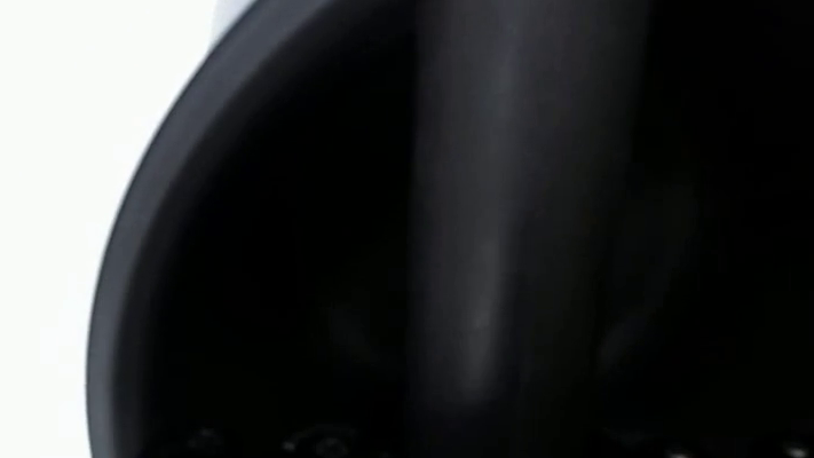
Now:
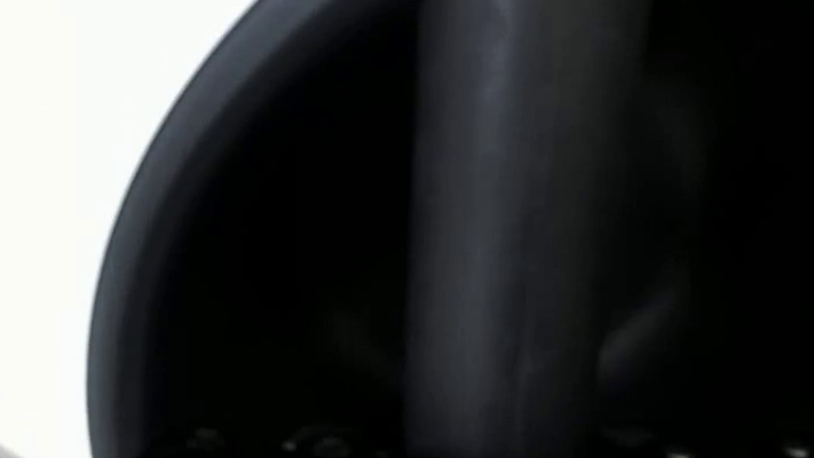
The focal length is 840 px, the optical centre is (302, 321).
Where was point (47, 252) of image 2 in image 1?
[24, 312]
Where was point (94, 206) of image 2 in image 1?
[67, 229]
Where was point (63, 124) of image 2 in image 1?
out of view
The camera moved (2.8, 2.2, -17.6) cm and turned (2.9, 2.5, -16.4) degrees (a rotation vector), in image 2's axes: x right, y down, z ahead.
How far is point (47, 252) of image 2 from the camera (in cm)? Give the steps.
Same point in image 1: (24, 312)
Lens distortion: small
With the camera's turn undone = (24, 312) rotated by (-2.9, -2.5, 16.4) degrees = (-8, 270)
Disparity in x = -8 - 47 = -55 px
Pixels from centre = -8 - 302 = -310 px
Depth = (focal length · move right - pixels from centre · move ahead) / disparity = (840 · 2.8 - (-310) · (-17.6)) / (-55) = (2352 - 5456) / (-55) = -3104 / (-55) = 56.4 cm
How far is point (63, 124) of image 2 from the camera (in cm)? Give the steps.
Same point in image 1: out of view, so can't triangulate
Estimated depth ≈ 50.7 cm
